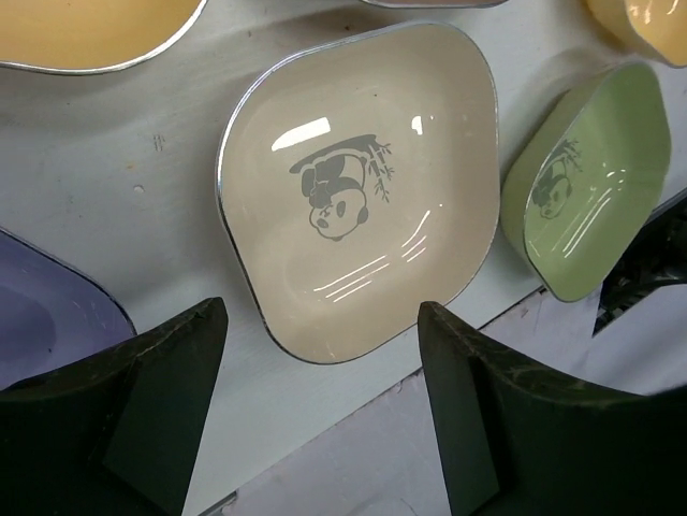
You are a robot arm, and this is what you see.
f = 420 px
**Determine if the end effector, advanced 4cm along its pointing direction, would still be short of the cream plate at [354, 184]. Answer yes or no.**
yes

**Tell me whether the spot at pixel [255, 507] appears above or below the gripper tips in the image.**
below

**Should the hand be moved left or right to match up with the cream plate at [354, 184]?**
right

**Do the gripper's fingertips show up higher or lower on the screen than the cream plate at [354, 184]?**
lower

